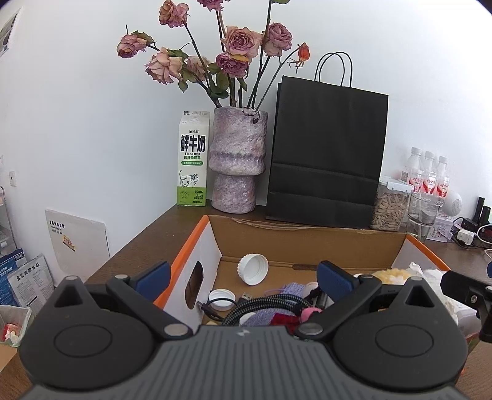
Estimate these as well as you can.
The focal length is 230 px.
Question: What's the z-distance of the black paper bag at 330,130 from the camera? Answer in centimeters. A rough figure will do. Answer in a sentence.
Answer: The estimated depth of the black paper bag at 330,130 from the camera is 46 cm.

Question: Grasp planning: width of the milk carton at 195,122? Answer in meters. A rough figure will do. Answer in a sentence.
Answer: The milk carton at 195,122 is roughly 0.07 m across.

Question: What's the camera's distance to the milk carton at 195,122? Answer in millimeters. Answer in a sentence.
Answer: Relative to the camera, the milk carton at 195,122 sits at a depth of 511 mm.

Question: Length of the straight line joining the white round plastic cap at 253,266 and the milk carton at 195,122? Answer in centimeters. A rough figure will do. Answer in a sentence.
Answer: A string stretched from the white round plastic cap at 253,266 to the milk carton at 195,122 would measure 37 cm.

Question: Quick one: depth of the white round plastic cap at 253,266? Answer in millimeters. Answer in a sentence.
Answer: The white round plastic cap at 253,266 appears at a camera distance of 290 mm.

